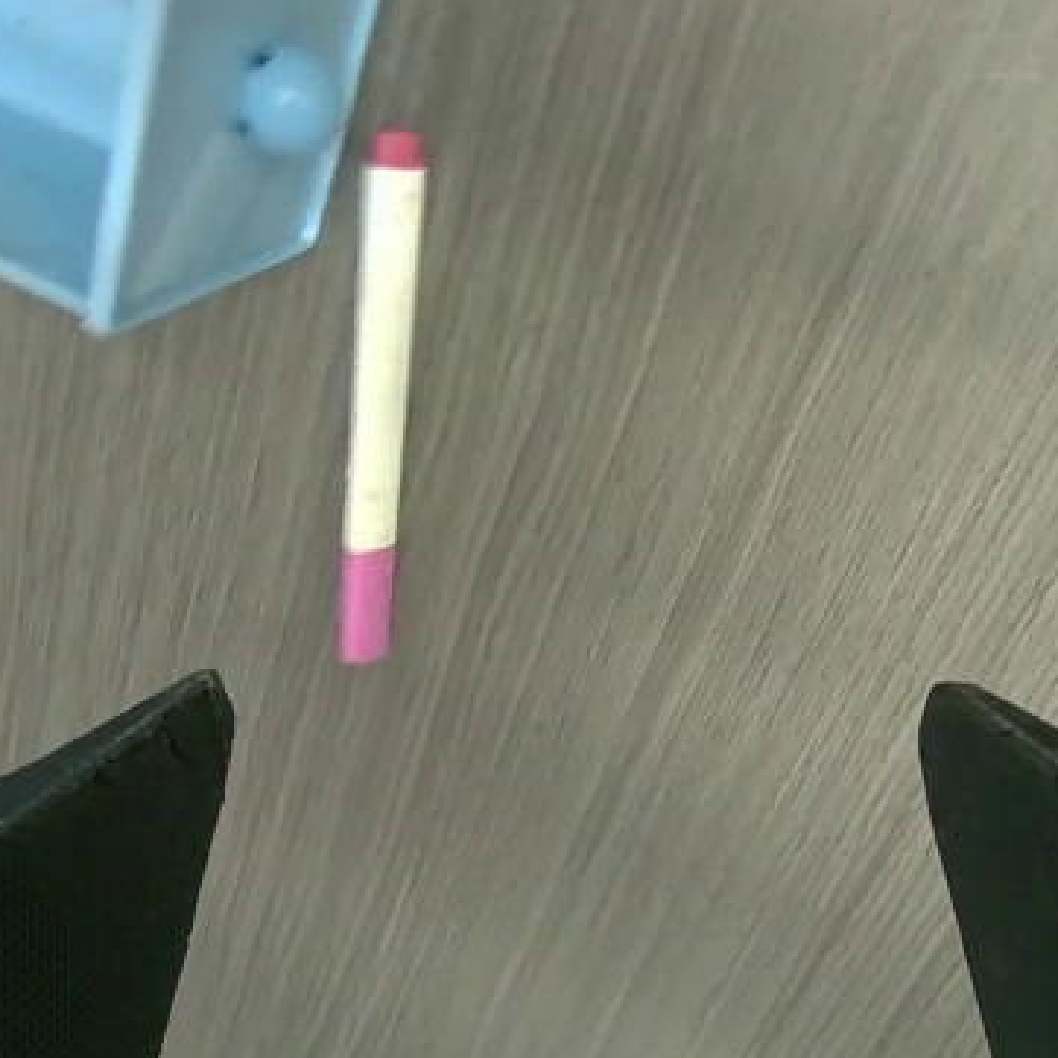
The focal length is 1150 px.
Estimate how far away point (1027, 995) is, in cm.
11.7
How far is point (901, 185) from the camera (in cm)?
22.2
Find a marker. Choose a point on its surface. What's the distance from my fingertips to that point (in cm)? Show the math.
Where the fingertips would meet: pixel (587, 699), depth ~ 14.9 cm
Marker: pixel (398, 165), depth ~ 23.5 cm
Forward = object depth - fingertip depth = 23.5 - 14.9 = 8.6 cm
Right of the fingertips ~ -4.1 cm
Down from the fingertips ~ -9.9 cm
Total distance = sqrt(forward**2 + right**2 + down**2) = sqrt(8.6**2 + (-4.1)**2 + (-9.9)**2) = 13.7 cm
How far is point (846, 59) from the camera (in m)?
0.216
